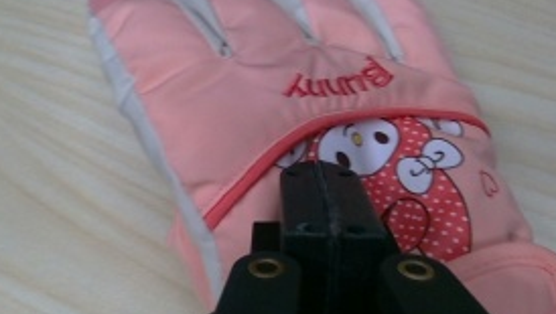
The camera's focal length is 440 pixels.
Prompt: For this image, determine the depth of the surface at <236, 88>. Report lengths in centimetres. Use a full sentence.
Response: From where the picture was taken, the surface at <236, 88> is about 10.5 cm away.

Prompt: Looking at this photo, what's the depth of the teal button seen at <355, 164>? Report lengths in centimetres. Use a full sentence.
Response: I'd need a view that shows the teal button, and this one doesn't.

Prompt: Distance, the surface at <366, 144> to the surface at <435, 300>? Report lengths in centimetres. Reply in plain English.
Response: Straight-line distance, the surface at <366, 144> to the surface at <435, 300>: 4.7 cm.

Prompt: Give the pixel coordinates of a glove.
Response: <248, 73>

